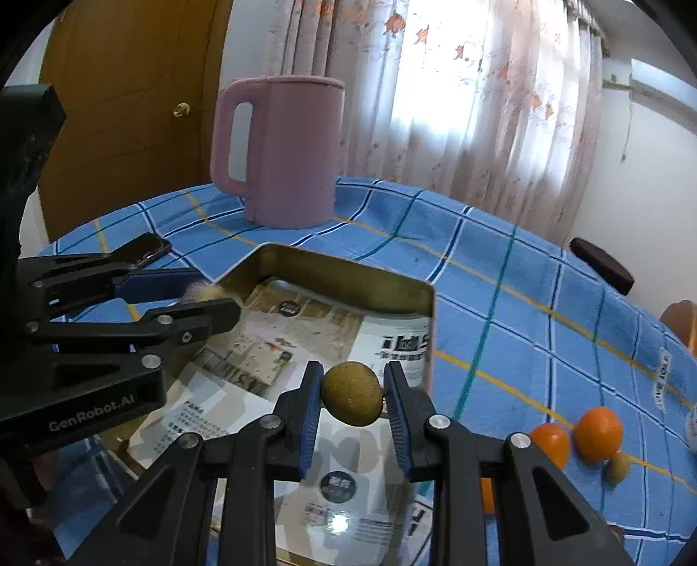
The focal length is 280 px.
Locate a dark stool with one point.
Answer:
(602, 264)

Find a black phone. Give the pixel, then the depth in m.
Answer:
(145, 250), 0.267 m

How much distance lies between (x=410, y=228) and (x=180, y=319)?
329mm

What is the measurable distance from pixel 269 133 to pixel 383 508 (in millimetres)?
388

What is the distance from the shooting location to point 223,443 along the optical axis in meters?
0.065

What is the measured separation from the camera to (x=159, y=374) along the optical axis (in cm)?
6.9

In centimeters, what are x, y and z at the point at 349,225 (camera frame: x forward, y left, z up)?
(39.6, -0.2, 8.5)

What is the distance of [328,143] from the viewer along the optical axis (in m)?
0.333

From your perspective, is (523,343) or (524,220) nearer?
(523,343)

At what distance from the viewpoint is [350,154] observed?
38.07 inches

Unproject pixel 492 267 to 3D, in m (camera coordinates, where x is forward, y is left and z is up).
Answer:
(0.320, -0.186, 0.022)

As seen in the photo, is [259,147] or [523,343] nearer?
[523,343]

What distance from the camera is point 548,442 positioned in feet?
0.366

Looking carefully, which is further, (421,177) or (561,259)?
(421,177)

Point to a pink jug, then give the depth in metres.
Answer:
(281,152), 0.319 metres

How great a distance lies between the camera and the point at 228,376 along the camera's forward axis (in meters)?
0.162

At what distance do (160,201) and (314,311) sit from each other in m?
0.329

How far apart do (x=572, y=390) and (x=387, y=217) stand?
0.333m

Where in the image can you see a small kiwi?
(618, 467)

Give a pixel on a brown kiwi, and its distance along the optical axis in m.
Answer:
[351,400], 0.096 m

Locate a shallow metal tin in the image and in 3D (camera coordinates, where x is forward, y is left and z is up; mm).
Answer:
[348, 270], at (223, 0, 10)

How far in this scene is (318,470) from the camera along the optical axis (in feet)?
0.395

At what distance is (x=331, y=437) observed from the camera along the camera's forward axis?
0.138 metres
